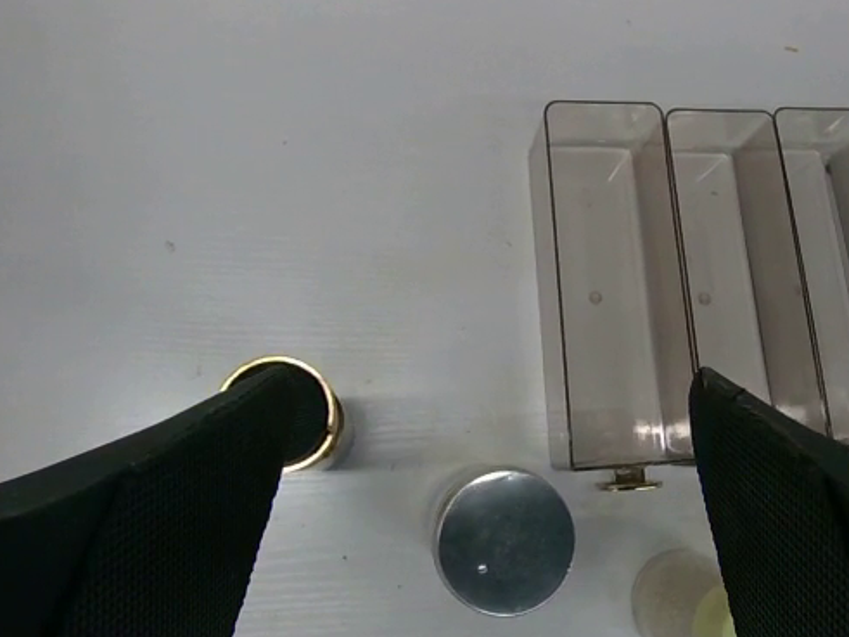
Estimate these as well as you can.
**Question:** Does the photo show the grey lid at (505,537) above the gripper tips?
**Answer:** No.

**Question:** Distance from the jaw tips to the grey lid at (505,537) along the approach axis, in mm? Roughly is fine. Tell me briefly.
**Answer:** Something like 17mm.

